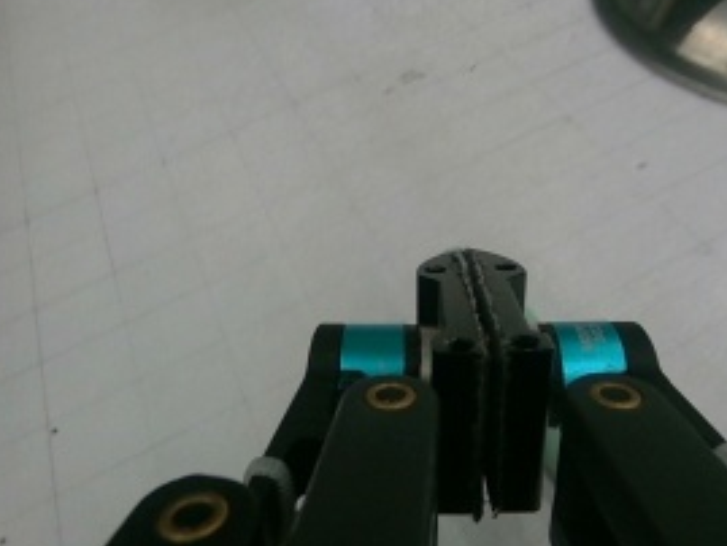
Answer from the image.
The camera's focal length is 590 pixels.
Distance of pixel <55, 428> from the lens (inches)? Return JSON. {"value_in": 5.8}
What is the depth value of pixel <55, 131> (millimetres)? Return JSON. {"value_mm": 225}
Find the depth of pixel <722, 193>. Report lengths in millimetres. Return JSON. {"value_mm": 144}
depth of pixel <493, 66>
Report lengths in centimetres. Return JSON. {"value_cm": 19.4}
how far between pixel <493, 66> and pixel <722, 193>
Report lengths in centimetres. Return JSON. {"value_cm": 8.5}
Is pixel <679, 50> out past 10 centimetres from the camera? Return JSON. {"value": true}
